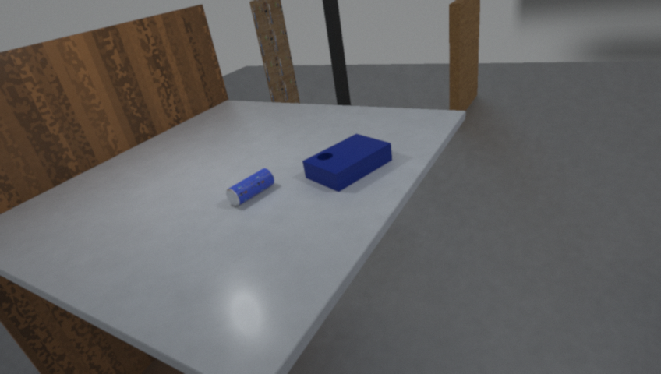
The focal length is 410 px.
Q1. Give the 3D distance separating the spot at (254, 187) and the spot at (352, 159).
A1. 28 centimeters

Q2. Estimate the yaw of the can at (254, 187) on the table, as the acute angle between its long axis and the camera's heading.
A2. 45 degrees

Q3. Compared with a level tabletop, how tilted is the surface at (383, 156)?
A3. 90 degrees

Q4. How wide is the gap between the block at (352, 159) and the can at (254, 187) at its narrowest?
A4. 9 centimeters

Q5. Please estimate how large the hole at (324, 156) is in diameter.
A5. 5 centimeters

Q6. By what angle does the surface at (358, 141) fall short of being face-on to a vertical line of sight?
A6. 0 degrees

